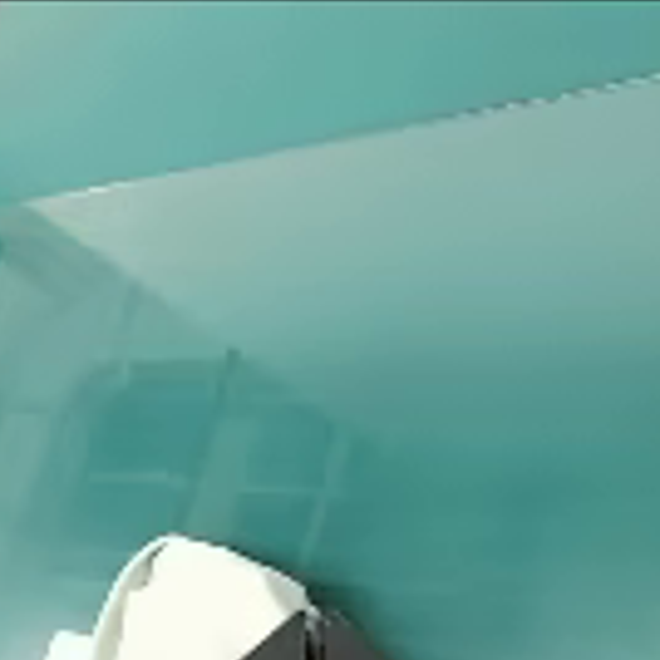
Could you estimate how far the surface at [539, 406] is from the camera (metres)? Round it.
0.56 m.

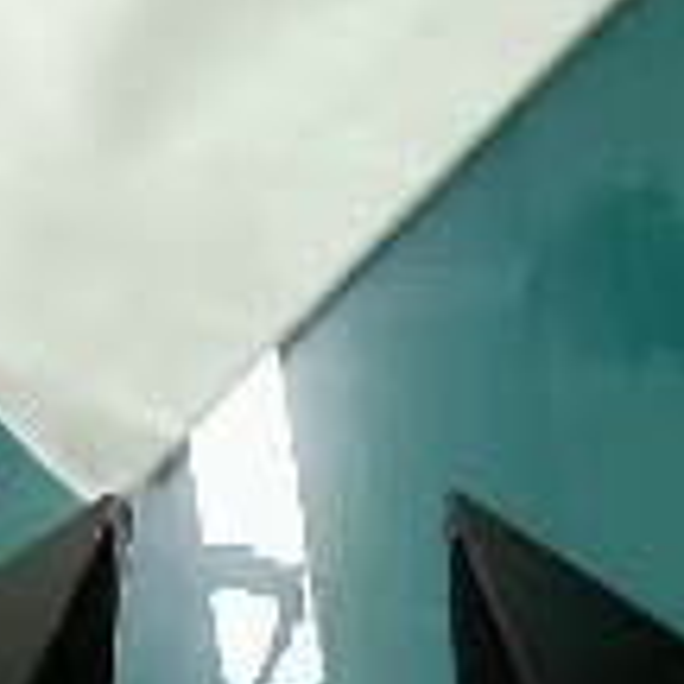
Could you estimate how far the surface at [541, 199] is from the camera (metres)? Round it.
0.31 m.

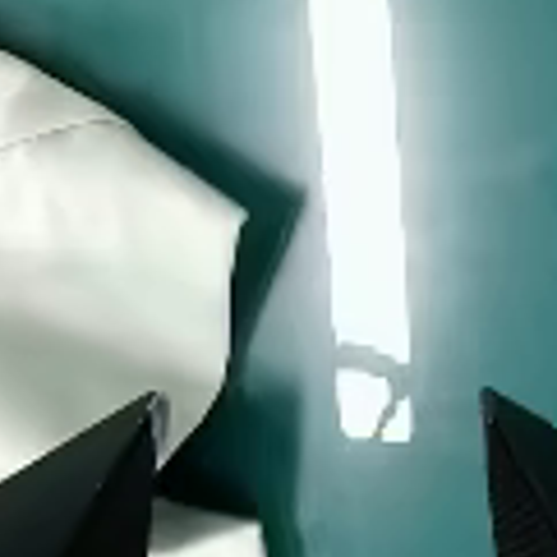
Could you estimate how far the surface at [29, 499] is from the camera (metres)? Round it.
0.12 m.

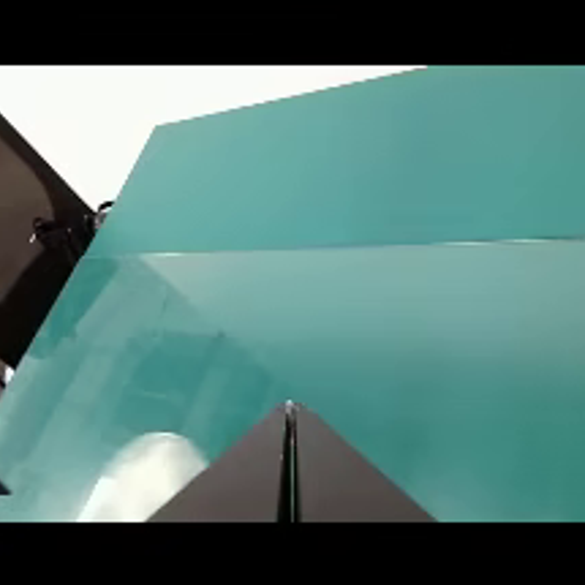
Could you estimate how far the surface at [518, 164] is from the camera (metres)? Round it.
0.69 m.

